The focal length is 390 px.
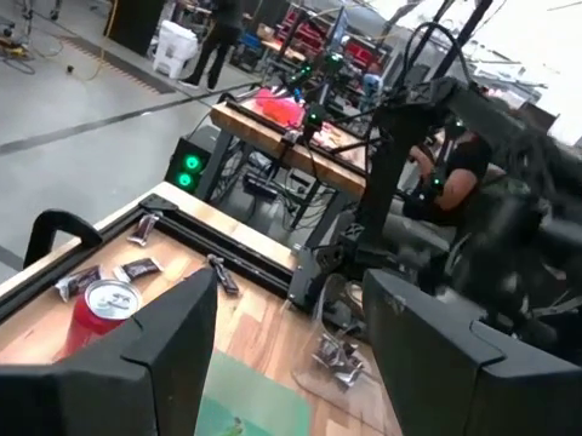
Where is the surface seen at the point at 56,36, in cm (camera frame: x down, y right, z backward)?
(-212.4, -274.3, -435.4)

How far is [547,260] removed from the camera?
430mm

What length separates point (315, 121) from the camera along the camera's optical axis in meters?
1.751

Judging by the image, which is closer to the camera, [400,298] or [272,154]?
[400,298]

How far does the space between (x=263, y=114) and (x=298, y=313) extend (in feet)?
4.428

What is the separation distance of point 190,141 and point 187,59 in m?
3.469

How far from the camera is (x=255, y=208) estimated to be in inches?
112.27

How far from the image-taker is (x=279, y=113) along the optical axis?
1.931 meters

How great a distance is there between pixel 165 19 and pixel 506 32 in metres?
4.011

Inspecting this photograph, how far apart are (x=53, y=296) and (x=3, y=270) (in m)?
1.319

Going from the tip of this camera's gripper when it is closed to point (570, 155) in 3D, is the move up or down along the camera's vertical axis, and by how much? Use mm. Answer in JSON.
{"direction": "up", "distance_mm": 90}

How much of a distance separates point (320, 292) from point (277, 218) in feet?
7.196

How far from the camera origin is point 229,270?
0.710m

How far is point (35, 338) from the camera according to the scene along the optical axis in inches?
16.55

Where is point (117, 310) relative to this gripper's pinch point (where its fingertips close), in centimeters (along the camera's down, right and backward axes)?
(6.8, -16.6, -24.9)

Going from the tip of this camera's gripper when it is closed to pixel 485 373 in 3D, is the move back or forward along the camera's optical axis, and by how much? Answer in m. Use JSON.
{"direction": "back", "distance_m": 0.050}

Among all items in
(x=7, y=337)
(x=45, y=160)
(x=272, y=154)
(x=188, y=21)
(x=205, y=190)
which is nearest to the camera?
(x=7, y=337)

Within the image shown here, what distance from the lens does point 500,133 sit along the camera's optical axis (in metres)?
0.502

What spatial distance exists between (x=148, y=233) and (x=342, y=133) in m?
1.749

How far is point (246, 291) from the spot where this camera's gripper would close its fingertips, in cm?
59.1

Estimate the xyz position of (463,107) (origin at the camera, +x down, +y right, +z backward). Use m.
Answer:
(-0.153, 0.237, -0.562)

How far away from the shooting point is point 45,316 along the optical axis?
449mm

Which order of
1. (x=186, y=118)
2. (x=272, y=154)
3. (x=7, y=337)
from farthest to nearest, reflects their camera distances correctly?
1. (x=186, y=118)
2. (x=272, y=154)
3. (x=7, y=337)

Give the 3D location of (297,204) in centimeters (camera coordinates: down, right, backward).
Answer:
(-10.5, 4.3, -298.5)

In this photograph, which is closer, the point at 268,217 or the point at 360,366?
the point at 360,366

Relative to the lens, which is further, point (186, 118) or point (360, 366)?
point (186, 118)

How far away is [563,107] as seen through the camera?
4.253 metres
